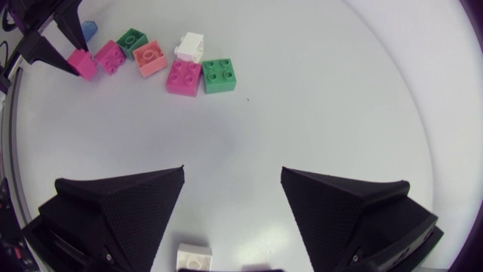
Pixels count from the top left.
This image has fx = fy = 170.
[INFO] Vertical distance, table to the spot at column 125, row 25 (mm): 0
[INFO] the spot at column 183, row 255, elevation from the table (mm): 23
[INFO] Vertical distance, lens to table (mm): 168
